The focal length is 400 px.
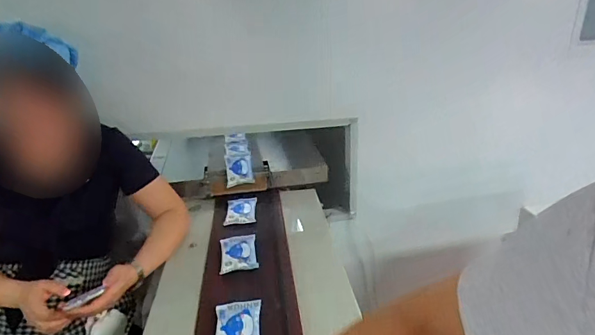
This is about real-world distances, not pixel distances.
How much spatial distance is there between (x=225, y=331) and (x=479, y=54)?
1.02m

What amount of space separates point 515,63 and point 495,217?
608 millimetres

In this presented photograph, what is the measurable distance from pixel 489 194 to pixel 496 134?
9.93 inches

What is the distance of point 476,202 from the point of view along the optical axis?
4.987 ft

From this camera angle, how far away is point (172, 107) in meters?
1.10

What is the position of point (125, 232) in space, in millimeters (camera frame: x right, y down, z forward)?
(-511, 194, 1195)

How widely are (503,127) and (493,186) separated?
0.23 metres

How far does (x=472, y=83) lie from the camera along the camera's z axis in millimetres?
1247

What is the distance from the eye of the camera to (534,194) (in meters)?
1.59

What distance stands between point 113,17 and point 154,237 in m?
0.57

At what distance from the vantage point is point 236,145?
1.47 metres

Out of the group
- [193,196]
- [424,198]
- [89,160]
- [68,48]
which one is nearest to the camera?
[68,48]

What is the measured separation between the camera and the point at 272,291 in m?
0.89

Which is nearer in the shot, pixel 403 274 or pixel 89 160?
pixel 89 160

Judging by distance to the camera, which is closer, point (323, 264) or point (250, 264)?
point (250, 264)

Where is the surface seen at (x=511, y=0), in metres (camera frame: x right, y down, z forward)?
(0.621, -0.483, 1.160)

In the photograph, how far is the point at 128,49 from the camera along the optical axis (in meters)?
0.89

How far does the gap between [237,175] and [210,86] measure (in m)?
0.40

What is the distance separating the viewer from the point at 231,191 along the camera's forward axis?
1266mm

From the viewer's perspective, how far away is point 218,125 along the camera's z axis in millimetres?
1172

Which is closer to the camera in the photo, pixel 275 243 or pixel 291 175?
pixel 275 243

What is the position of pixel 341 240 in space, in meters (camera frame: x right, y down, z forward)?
(0.160, 0.264, 1.449)

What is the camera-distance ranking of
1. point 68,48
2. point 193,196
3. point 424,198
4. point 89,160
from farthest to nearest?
point 424,198 → point 193,196 → point 89,160 → point 68,48
